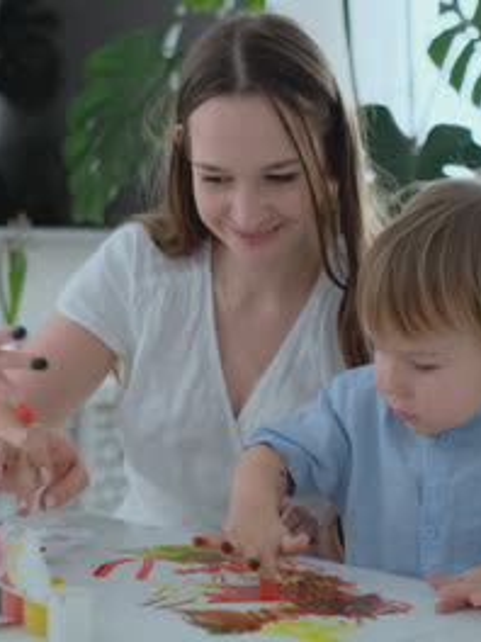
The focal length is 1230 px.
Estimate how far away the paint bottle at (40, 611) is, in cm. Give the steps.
Endpoints: (53, 577), (31, 634)
Physical size ≈ 4.7 cm
Apparent size = √((53 - 31)² + (634 - 577)²) = 61 px
Depth = focal length · physical size / apparent size = 1230 · 4.7 / 61 = 94.8 cm
